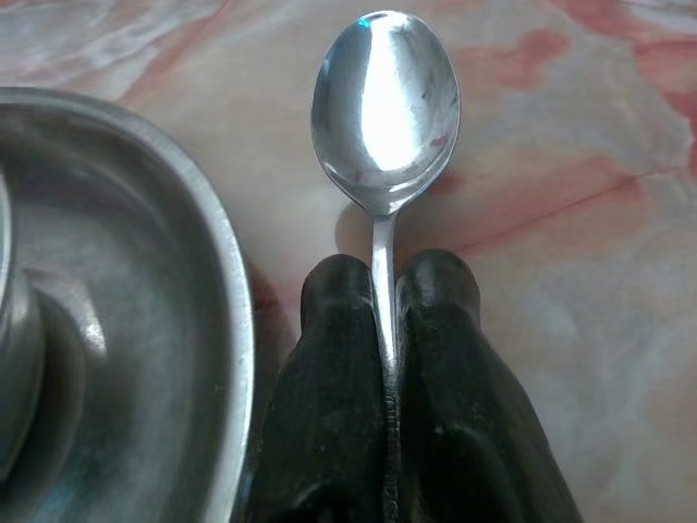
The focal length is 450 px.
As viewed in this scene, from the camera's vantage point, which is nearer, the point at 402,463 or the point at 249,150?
the point at 402,463

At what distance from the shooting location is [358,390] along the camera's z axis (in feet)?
0.20

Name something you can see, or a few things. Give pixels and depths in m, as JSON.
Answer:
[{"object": "steel spoon", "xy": [383, 121], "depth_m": 0.113}]

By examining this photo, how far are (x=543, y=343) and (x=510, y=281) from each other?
1.9 centimetres

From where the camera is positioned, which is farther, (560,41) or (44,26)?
(44,26)

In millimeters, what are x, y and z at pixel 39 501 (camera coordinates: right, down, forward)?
(-73, 56, 103)

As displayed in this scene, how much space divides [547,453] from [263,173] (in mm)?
121

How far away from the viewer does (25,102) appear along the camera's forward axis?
121 millimetres

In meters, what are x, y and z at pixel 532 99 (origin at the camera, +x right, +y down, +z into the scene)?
(0.065, -0.058, 0.159)

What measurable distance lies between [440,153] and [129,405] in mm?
101

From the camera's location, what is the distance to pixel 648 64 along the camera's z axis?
6.44 inches

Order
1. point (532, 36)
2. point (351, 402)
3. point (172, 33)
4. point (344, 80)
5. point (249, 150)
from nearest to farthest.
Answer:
point (351, 402)
point (344, 80)
point (249, 150)
point (532, 36)
point (172, 33)

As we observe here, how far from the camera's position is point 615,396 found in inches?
4.11

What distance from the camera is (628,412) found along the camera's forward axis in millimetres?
102

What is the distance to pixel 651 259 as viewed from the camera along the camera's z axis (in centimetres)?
12.2

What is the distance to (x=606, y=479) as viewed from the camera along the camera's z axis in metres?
0.10

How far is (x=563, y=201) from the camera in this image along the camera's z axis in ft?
0.44

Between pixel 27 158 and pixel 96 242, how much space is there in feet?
0.10
